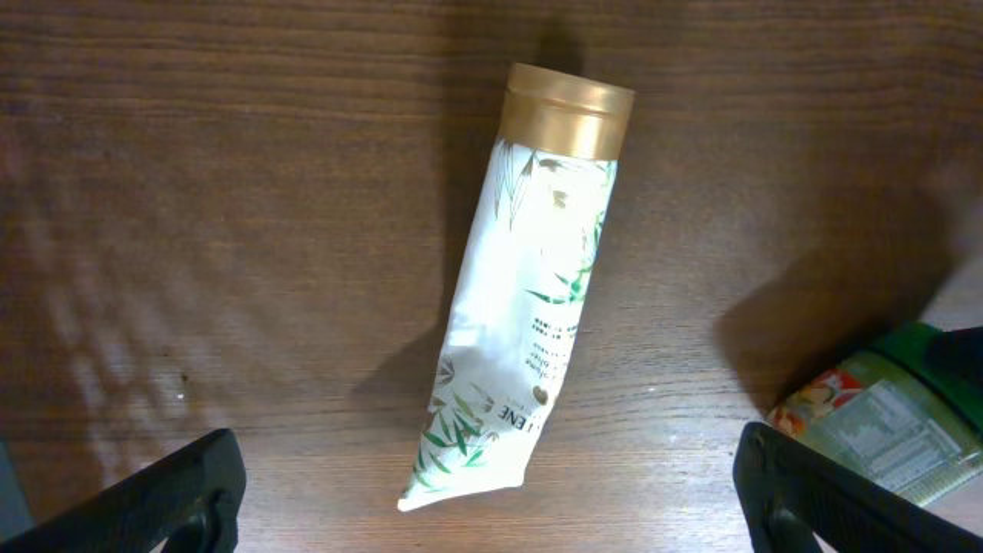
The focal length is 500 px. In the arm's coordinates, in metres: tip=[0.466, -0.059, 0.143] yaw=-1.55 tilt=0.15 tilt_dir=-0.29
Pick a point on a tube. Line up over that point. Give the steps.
Tube: pixel (530, 254)
Going straight down, the gripper lands at: (477, 266)
Offset right in the picture ≈ 0.020 m
Offset up in the picture ≈ 0.010 m
Picture right, in the arm's axes = (cos(yaw), sin(yaw)) = (cos(-1.55), sin(-1.55)) = (0.021, -1.000)
Picture up, in the arm's axes = (-sin(yaw), cos(yaw)) = (1.000, 0.021)
Move = offset right × picture right + offset up × picture up = 0.020 × (0.021, -1.000) + 0.010 × (1.000, 0.021) = (0.010, -0.020) m
Target = tip + move = (0.466, -0.059) + (0.010, -0.020) = (0.476, -0.079) m
Length of the move = √(0.010² + (-0.020)²) = 0.022 m
Lined up before the move (within 0.02 m)? 0.022 ≥ 0.02, so no
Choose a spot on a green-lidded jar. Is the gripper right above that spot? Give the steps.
Green-lidded jar: pixel (885, 413)
Going straight down, the gripper lands at: (477, 266)
Offset right in the picture ≈ 0.182 m
Offset up in the picture ≈ -0.064 m
Picture right, in the arm's axes = (cos(yaw), sin(yaw)) = (cos(-1.55), sin(-1.55)) = (0.021, -1.000)
Picture up, in the arm's axes = (-sin(yaw), cos(yaw)) = (1.000, 0.021)
Move = offset right × picture right + offset up × picture up = 0.182 × (0.021, -1.000) + (-0.064) × (1.000, 0.021) = (-0.060, -0.183) m
Target = tip + move = (0.466, -0.059) + (-0.060, -0.183) = (0.406, -0.242) m
Length of the move = √((-0.060)² + (-0.183)²) = 0.193 m
Lined up (within 0.02 m)? 0.193 ≥ 0.02, so no
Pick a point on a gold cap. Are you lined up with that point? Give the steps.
Gold cap: pixel (564, 112)
Going straight down, the gripper lands at: (477, 266)
Offset right in the picture ≈ 0.028 m
Offset up in the picture ≈ 0.062 m
Picture right, in the arm's axes = (cos(yaw), sin(yaw)) = (cos(-1.55), sin(-1.55)) = (0.021, -1.000)
Picture up, in the arm's axes = (-sin(yaw), cos(yaw)) = (1.000, 0.021)
Move = offset right × picture right + offset up × picture up = 0.028 × (0.021, -1.000) + 0.062 × (1.000, 0.021) = (0.063, -0.027) m
Target = tip + move = (0.466, -0.059) + (0.063, -0.027) = (0.529, -0.086) m
Length of the move = √(0.063² + (-0.027)²) = 0.069 m
Lined up (within 0.02 m)? 0.069 ≥ 0.02, so no
